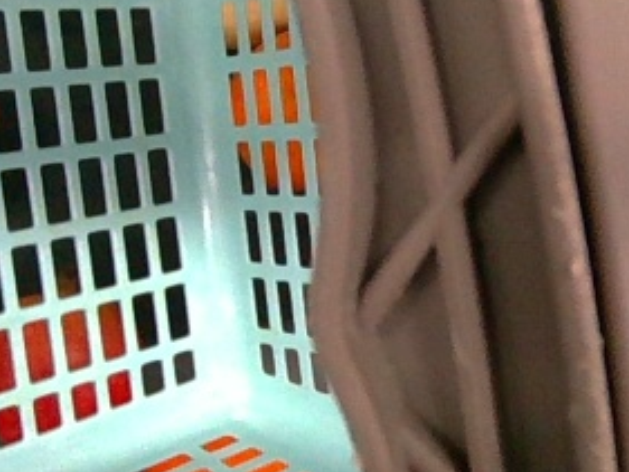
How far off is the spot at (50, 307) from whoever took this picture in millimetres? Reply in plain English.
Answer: Roughly 337 millimetres from the viewpoint.
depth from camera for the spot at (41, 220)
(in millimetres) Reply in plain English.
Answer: I'd estimate 334 millimetres.
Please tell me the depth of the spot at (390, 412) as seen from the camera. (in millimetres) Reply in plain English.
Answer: I'd say 76 millimetres.
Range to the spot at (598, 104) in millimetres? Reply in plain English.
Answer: Close to 64 millimetres.
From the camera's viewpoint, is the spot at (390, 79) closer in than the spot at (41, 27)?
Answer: yes
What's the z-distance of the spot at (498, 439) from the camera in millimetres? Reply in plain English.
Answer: Maybe 72 millimetres.
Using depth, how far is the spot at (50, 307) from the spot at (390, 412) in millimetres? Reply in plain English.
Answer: It's about 279 millimetres.
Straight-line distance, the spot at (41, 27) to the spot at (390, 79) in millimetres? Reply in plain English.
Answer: That's roughly 290 millimetres.
